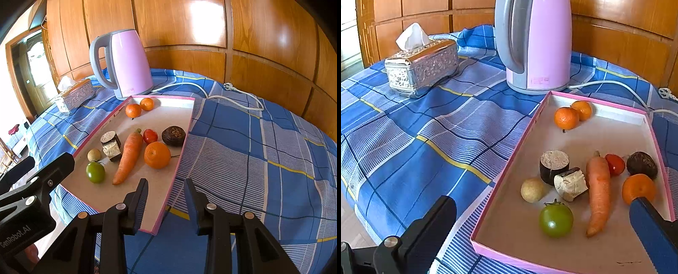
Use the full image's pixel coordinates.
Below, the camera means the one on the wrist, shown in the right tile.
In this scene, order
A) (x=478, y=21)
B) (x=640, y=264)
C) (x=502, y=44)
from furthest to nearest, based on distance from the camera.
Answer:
(x=478, y=21) > (x=502, y=44) > (x=640, y=264)

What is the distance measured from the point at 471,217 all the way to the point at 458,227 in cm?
1.7

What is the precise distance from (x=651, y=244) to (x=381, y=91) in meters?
0.62

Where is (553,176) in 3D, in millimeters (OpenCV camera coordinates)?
(47, 44, 225)

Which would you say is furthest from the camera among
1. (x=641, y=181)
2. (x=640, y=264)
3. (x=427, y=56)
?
(x=427, y=56)

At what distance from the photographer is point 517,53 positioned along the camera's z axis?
0.37 m

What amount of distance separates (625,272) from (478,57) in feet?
2.04

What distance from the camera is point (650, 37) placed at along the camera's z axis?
1.317ft

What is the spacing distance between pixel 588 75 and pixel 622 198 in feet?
1.27

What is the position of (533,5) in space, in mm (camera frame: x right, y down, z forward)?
(33, -231, 313)

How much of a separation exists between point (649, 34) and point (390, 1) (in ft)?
3.90

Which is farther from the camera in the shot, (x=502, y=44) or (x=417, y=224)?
(x=502, y=44)

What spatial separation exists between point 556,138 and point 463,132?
14.6 centimetres

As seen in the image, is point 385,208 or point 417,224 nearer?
point 417,224

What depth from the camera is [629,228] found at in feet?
0.59

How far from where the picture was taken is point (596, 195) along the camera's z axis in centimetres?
19.9

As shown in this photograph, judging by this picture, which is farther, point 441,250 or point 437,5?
point 437,5

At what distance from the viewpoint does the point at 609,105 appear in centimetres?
33.6

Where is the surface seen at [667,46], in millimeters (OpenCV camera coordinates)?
(399, -240, 387)

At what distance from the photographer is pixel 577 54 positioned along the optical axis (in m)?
0.52

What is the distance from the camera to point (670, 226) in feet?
0.21

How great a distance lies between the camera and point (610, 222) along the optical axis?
0.619 ft

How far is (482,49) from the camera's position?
2.178 feet
